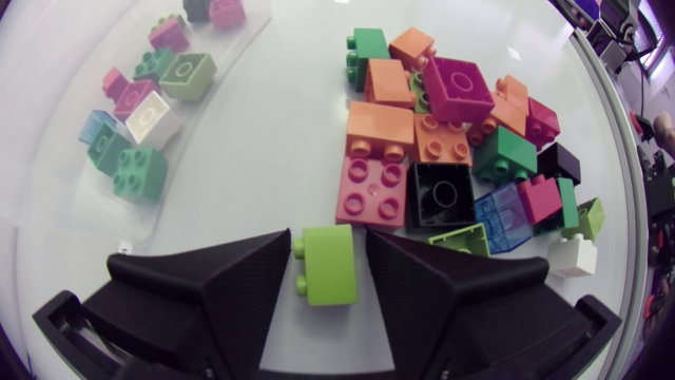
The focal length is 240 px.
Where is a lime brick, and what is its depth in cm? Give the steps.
Location: (329, 267)
Edge pixels: (303, 267), (355, 263)
Size in the image = sqrt((355 - 303)**2 + (267 - 263)**2) = 52 px
Physical size ~ 2.0 cm
Depth = focal length * physical size / size in the image = 240 * 2.0 / 52 = 9.2 cm
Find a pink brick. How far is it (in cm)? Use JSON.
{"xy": [371, 190], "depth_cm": 10.8}
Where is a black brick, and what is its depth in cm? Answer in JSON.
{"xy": [441, 195], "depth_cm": 10.9}
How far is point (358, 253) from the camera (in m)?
0.12
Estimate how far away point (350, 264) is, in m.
0.09
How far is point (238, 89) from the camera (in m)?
0.16
